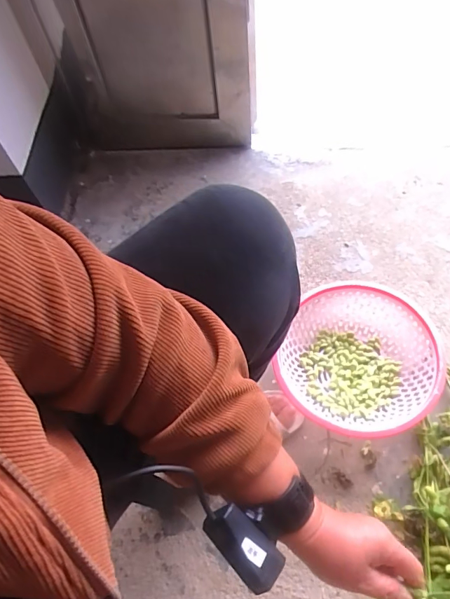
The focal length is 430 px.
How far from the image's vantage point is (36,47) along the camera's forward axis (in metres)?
0.910

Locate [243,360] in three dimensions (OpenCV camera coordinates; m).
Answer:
(0.018, 0.056, 0.386)

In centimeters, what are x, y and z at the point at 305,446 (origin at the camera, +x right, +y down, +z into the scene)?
(14.1, 25.5, 71.4)

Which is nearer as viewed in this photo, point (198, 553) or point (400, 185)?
point (198, 553)

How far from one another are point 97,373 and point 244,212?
0.199m

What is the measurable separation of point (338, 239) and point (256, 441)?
0.678 m

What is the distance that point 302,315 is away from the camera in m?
0.774

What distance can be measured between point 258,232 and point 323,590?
0.545 m

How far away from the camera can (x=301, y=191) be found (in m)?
1.019

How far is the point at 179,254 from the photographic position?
40.2 centimetres

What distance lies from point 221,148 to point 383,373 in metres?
0.676

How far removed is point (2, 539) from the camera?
0.177 metres

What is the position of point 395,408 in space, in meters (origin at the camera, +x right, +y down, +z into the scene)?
(0.298, 0.190, 0.711)

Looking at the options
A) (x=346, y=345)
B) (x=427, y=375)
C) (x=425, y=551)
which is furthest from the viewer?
(x=346, y=345)

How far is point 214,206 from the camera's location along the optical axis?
40.7 centimetres

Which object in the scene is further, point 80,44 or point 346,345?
point 80,44

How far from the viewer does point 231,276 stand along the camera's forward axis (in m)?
0.396

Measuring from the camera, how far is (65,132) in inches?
43.16

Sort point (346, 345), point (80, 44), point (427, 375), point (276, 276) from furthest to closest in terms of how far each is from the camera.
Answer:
point (80, 44) > point (346, 345) > point (427, 375) > point (276, 276)

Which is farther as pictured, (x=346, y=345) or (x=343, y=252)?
(x=343, y=252)

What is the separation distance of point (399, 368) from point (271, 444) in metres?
0.485

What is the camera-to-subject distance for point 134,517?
67.7 cm

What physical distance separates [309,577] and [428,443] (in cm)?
28.5
